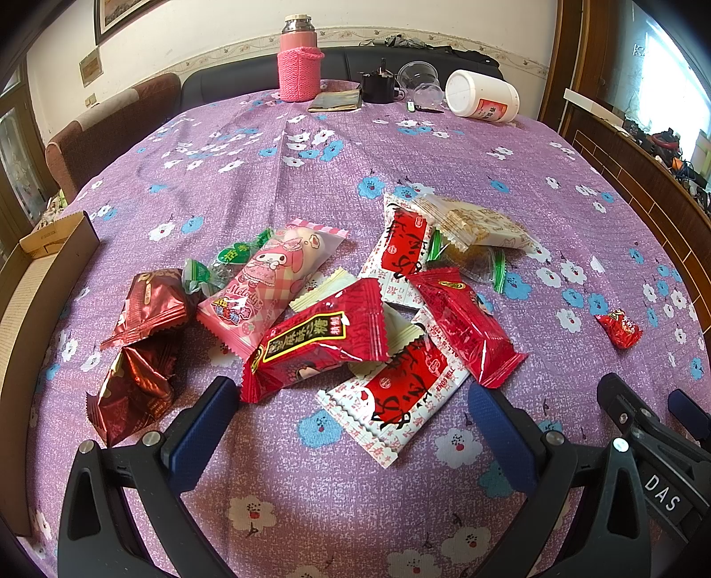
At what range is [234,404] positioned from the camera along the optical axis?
104 mm

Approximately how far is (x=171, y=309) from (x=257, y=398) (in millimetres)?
53

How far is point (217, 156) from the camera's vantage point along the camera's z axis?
0.251 meters

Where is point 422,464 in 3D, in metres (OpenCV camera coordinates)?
(0.028, 0.066, 0.093)

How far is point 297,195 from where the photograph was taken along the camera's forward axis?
196mm

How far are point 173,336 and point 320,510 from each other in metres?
0.104

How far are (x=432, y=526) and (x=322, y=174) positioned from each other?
24.5cm

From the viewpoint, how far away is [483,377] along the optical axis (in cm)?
9.8

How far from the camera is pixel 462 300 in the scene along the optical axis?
0.115 m

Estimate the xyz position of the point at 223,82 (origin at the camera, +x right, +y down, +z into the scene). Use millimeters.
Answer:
(-693, -1155, 992)

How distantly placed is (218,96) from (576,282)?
5.455 ft

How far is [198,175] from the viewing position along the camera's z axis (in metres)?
0.229

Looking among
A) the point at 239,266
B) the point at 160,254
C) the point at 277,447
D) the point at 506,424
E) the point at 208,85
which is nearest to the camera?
the point at 506,424

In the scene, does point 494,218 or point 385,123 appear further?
point 385,123

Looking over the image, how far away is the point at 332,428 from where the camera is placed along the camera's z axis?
0.103 m

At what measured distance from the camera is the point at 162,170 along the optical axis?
0.817 feet

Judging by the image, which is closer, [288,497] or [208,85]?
[288,497]

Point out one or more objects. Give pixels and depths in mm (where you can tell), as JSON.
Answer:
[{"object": "clear cup", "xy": [420, 79]}, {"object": "pink-sleeved flask", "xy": [300, 58]}, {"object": "cardboard box", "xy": [48, 266]}, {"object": "clear-wrapped cracker pack", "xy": [471, 222]}, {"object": "pink Melody packet", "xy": [270, 284], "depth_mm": 122}, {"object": "tipped white jar", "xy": [481, 95], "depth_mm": 293}]
